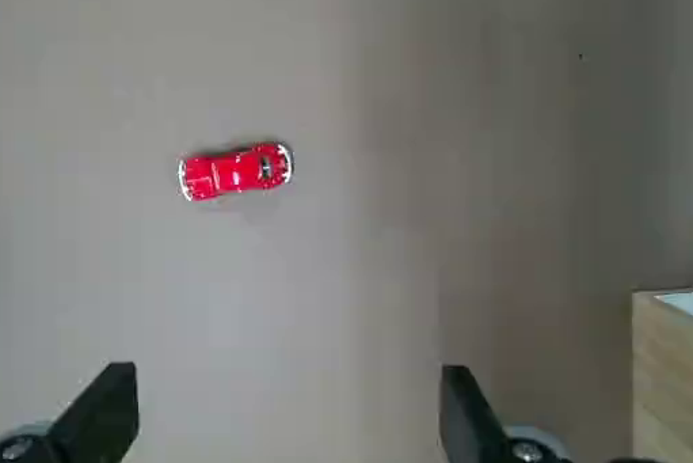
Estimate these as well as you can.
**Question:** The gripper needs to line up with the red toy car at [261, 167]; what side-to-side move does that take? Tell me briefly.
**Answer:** Approximately 5.8 centimeters left.

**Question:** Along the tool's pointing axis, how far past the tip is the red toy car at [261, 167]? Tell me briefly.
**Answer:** 38.4 centimeters ahead.

